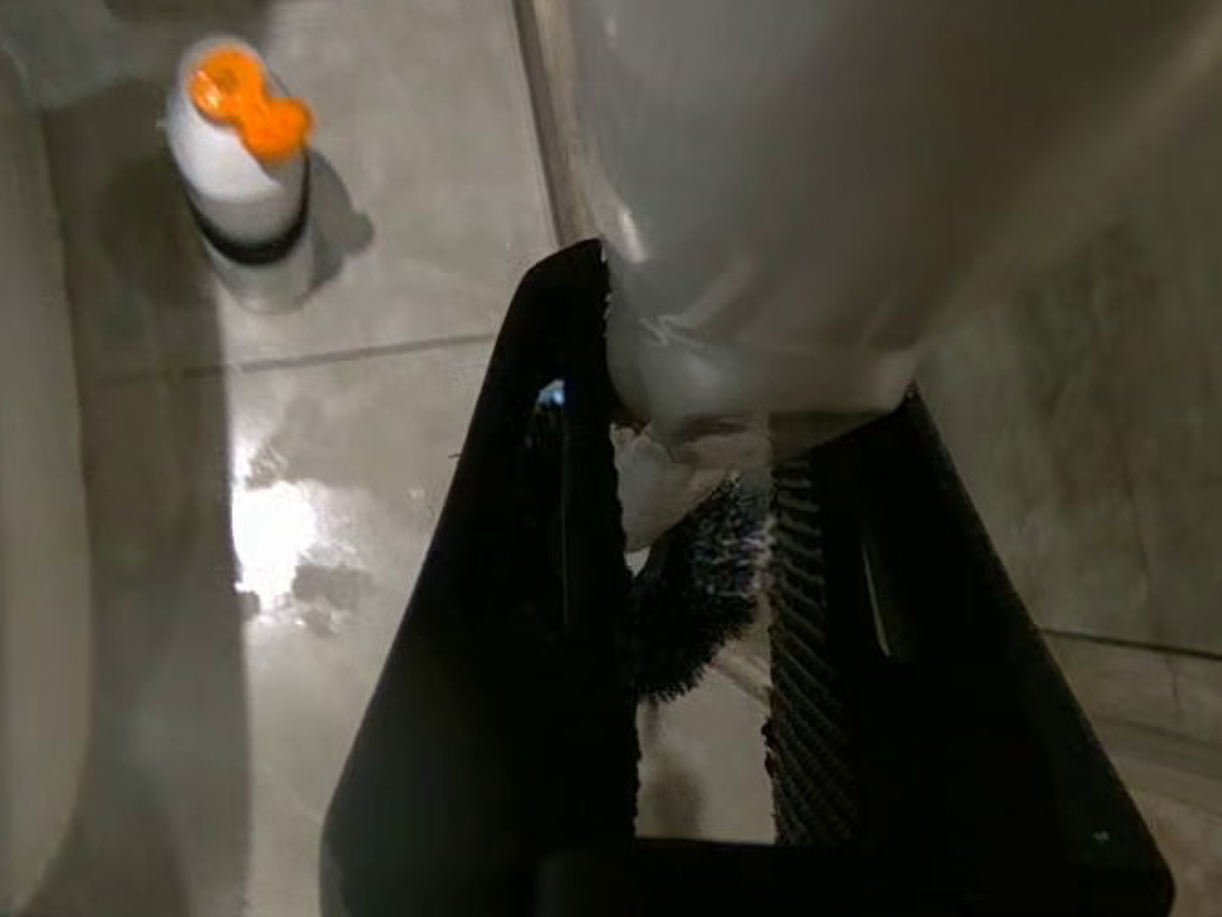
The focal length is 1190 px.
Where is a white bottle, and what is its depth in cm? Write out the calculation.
Location: (236, 123)
Opposite edges: (182, 174), (308, 173)
Apparent size = sqrt((308 - 182)^2 + (174 - 173)^2) = 126 px
Actual size: about 5.4 cm
Depth = focal length * actual size / apparent size = 1190 * 5.4 / 126 = 51.0 cm
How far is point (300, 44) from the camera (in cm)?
76.3
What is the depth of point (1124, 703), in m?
0.777
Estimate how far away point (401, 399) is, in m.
0.737
